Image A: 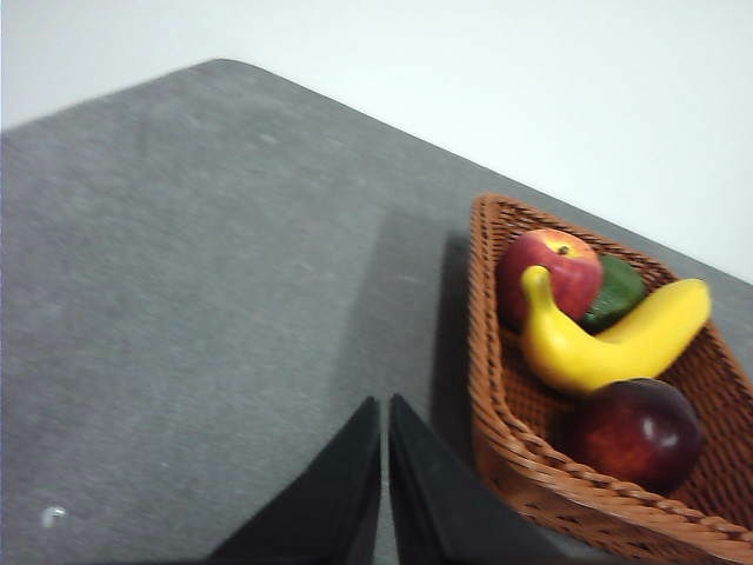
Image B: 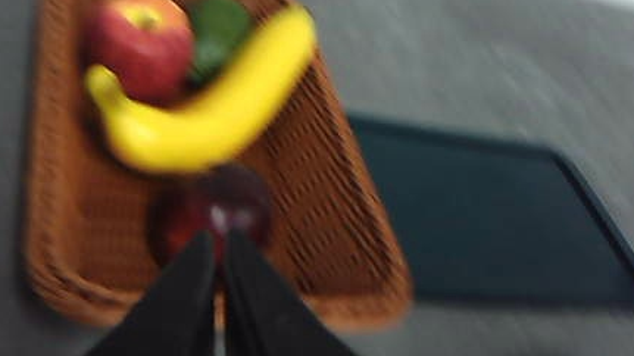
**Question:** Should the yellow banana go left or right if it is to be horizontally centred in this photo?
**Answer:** right

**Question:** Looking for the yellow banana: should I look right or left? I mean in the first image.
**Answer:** right

